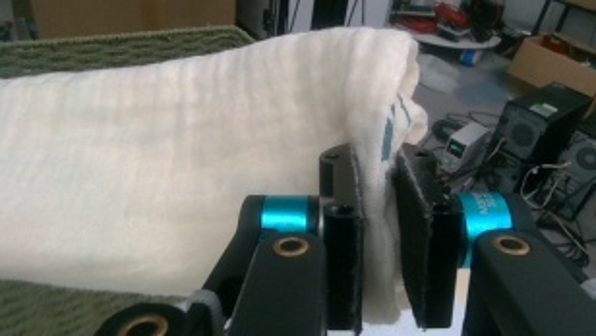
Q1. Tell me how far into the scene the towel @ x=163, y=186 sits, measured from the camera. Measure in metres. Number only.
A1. 0.153

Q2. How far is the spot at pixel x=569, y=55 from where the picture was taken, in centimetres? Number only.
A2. 226.0

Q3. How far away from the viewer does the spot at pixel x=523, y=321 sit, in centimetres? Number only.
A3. 5.1

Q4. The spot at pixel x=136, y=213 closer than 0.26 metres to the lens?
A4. Yes.

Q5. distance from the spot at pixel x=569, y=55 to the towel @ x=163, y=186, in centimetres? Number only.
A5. 272.0

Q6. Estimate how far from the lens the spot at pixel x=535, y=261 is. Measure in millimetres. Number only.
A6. 60

